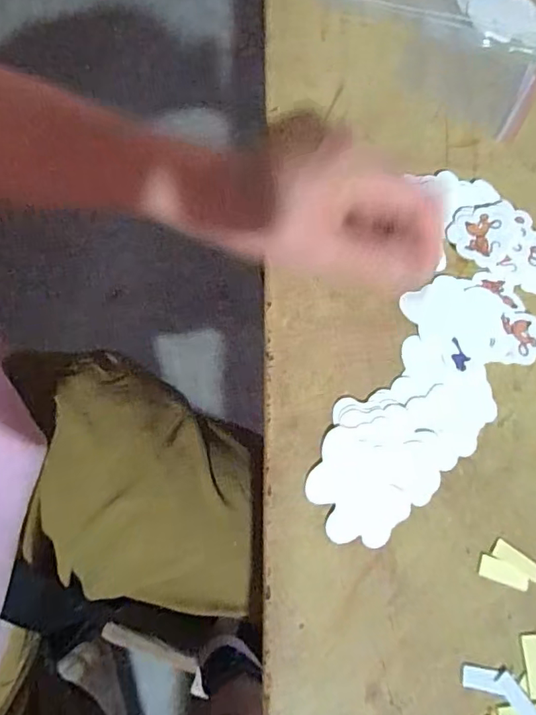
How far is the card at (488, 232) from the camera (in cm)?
34.8
